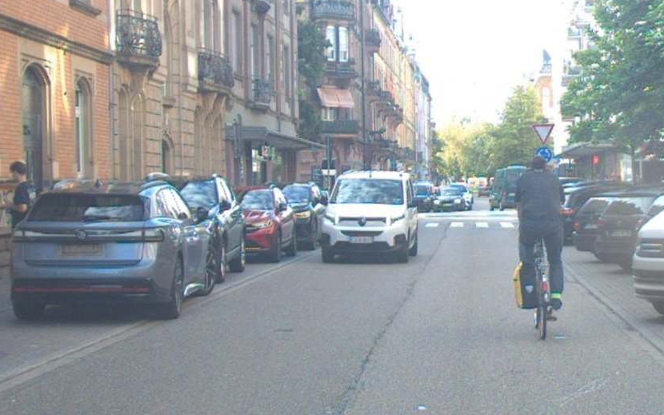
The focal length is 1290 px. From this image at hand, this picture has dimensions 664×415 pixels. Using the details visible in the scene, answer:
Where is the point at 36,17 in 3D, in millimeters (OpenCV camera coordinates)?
(-5317, -3305, 24343)

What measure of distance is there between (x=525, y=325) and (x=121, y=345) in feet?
14.5

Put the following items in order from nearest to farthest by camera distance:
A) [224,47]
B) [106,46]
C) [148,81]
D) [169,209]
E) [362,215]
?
[169,209]
[362,215]
[106,46]
[148,81]
[224,47]

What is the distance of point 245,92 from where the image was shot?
4524 centimetres

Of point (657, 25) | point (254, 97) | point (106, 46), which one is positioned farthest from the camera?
point (254, 97)

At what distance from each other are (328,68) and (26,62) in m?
55.7

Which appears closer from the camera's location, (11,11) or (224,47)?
(11,11)

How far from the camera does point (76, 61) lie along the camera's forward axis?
26.7m

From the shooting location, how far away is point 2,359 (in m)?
11.9

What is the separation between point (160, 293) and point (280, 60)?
1529 inches

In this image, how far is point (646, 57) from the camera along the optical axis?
4234 cm

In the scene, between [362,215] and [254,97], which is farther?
[254,97]

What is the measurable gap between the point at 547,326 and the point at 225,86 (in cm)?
2722

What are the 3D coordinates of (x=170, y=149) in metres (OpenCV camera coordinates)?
(-4.27, -1.48, 35.42)

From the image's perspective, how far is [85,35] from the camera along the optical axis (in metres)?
27.4

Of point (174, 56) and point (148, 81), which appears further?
point (174, 56)

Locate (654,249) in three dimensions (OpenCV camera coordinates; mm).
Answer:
(3665, 454, 14428)

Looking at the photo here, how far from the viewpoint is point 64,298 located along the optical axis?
14.5m

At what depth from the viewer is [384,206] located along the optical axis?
2681cm

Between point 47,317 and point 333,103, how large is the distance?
2581 inches

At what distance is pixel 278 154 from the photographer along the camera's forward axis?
51.4 meters

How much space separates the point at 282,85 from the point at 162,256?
3830 cm

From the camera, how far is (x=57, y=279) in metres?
14.4
